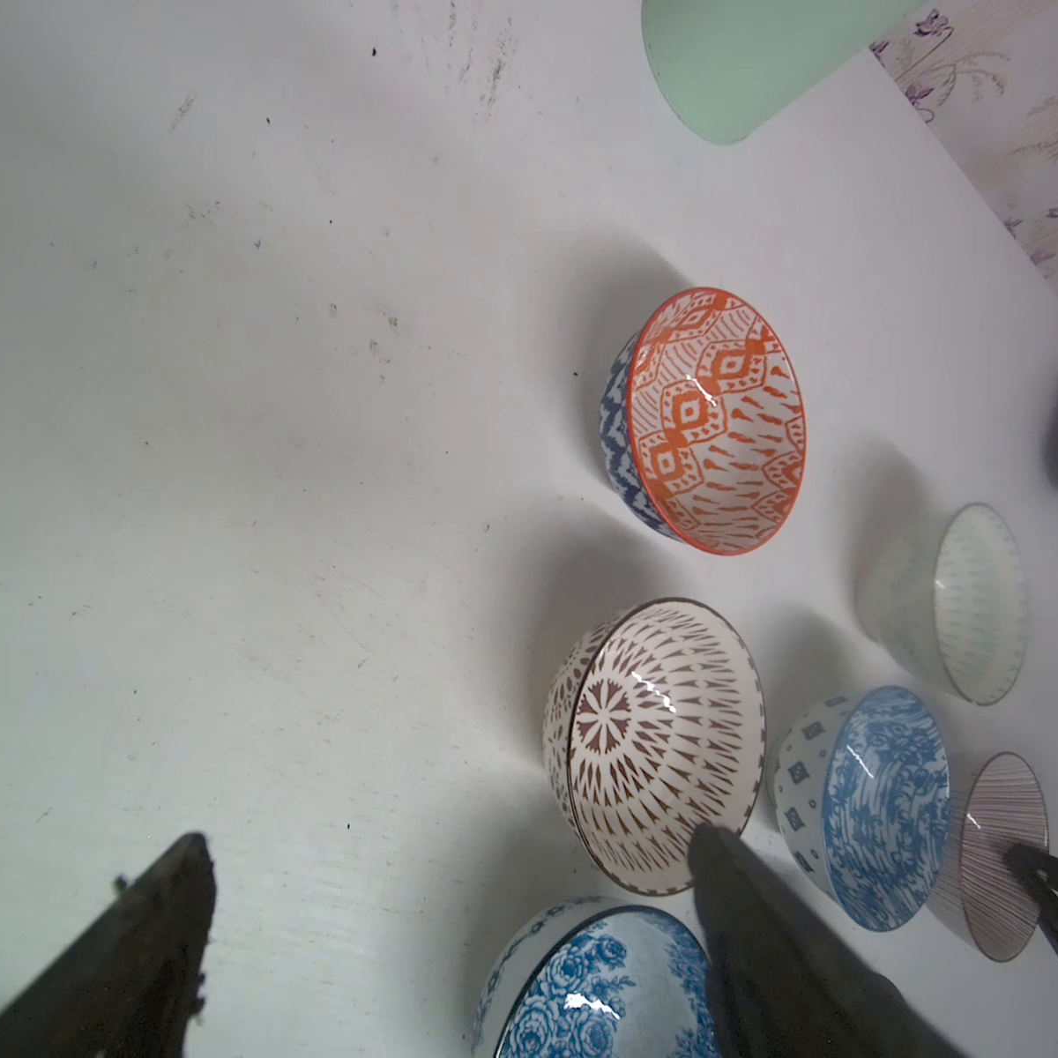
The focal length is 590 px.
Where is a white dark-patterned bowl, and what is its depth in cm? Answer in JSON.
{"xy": [861, 758], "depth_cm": 36.6}
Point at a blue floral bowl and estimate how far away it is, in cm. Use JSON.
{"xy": [597, 982], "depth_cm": 28.1}
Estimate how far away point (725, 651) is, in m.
0.274
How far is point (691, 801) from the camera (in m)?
0.278
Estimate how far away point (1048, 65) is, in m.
0.458
